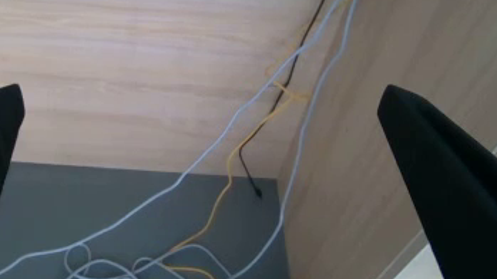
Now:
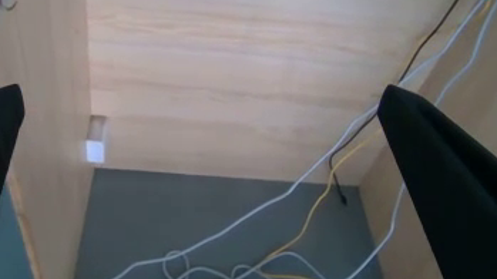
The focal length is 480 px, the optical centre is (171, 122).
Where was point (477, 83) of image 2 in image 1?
[352, 71]
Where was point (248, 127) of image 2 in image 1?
[153, 119]
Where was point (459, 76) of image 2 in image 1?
[339, 64]
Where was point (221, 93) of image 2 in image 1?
[117, 84]
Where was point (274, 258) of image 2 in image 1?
[178, 250]
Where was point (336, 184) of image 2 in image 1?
[248, 176]
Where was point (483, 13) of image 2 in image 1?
[355, 0]
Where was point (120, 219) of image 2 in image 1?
[28, 211]
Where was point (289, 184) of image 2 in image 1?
[205, 177]
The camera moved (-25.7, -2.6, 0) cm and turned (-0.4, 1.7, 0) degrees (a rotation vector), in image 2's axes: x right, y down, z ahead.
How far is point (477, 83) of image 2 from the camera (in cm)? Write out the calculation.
In image 1: (352, 71)
Lens distortion: small
With the camera's turn undone = (352, 71) rotated by (0.4, -1.7, 0) degrees = (336, 68)
Shift in x = 336 − 477 = -141 px
Pixels from centre = 336 − 171 = 165 px
Depth = (focal length × move right − pixels from centre × move ahead) / shift = (480 × (-25.7) − 165 × 0) / (-141) = (-12336 − 0) / (-141) = -12336 / (-141) = 87.5 cm
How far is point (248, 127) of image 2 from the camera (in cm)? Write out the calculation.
In image 1: (153, 119)
Lens distortion: small
With the camera's turn undone = (153, 119) rotated by (0.4, -1.7, 0) degrees = (139, 116)
Shift in x = 139 − 248 = -109 px
Pixels from centre = 139 − 171 = -32 px
Depth = (focal length × move right − pixels from centre × move ahead) / shift = (480 × (-25.7) − (-32) × 0) / (-109) = (-12336 − 0) / (-109) = -12336 / (-109) = 113.2 cm
